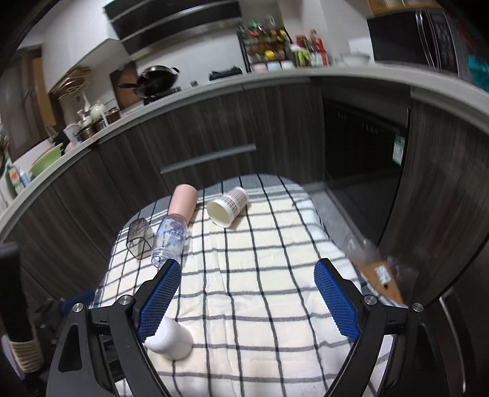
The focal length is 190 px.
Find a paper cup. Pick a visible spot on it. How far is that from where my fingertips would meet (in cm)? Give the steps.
Where the fingertips would meet: at (248, 261), depth ≈ 12.9 cm
Paper cup: at (227, 206), depth ≈ 40.7 cm
Forward = object depth - fingertip depth = 40.7 - 12.9 = 27.8 cm
Right of the fingertips ≈ -4.3 cm
Down from the fingertips ≈ -4.4 cm
Straight-line distance = √(forward² + right² + down²) = √(27.8² + (-4.3)² + (-4.4)²) = 28.5 cm
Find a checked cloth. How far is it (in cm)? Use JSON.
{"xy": [275, 274], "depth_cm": 31.4}
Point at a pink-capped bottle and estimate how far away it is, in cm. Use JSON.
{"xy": [174, 229], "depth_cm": 38.0}
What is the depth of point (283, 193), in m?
0.493
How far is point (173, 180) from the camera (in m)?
1.066
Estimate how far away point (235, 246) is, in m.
0.388
